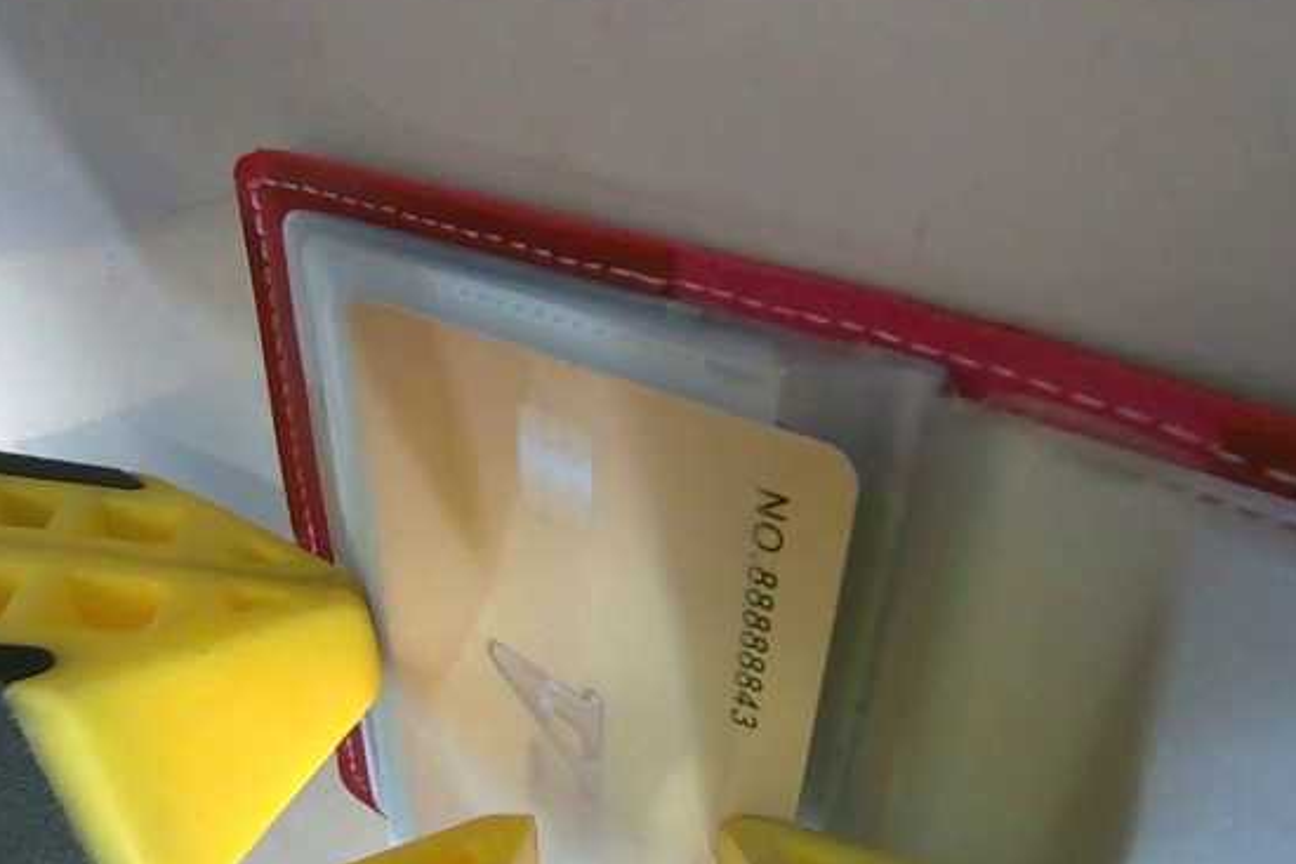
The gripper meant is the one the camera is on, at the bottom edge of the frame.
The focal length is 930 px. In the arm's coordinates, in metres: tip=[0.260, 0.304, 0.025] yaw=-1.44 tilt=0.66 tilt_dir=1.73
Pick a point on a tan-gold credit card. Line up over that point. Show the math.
Tan-gold credit card: pixel (609, 577)
Going straight down, the gripper lands at: (672, 826)
Gap right in the image ≈ -0.009 m
Gap up in the image ≈ 0.027 m
Image right, in the arm's axes = (cos(yaw), sin(yaw)) = (cos(-1.44), sin(-1.44)) = (0.130, -0.991)
Image up, in the arm's axes = (-sin(yaw), cos(yaw)) = (0.991, 0.130)
Move = gap right * image right + gap up * image up = -0.009 * (0.130, -0.991) + 0.027 * (0.991, 0.130) = (0.026, 0.012) m
Target = tip + move = (0.260, 0.304) + (0.026, 0.012) = (0.286, 0.316) m
Distance to move = sqrt(0.026^2 + 0.012^2) = 0.029 m
Lined up before moving (within 0.02 m)? 0.029 >= 0.02, so no
